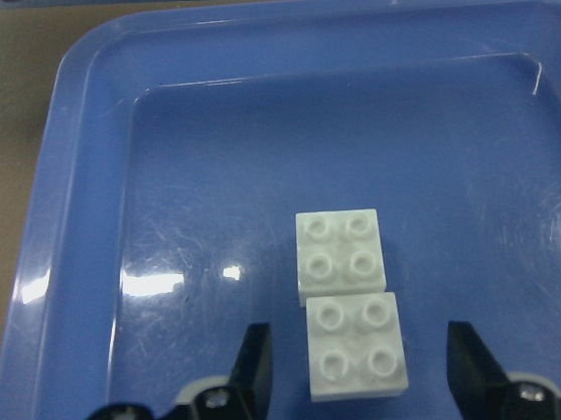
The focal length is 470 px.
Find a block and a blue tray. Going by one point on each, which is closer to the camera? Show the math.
Block: pixel (357, 357), depth ≈ 16.5 cm
Blue tray: pixel (475, 113), depth ≈ 25.3 cm
Depths: 16.5 < 25.3
Closer: block
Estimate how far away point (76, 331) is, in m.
0.182
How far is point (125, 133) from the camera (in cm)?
24.9
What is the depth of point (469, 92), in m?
0.261
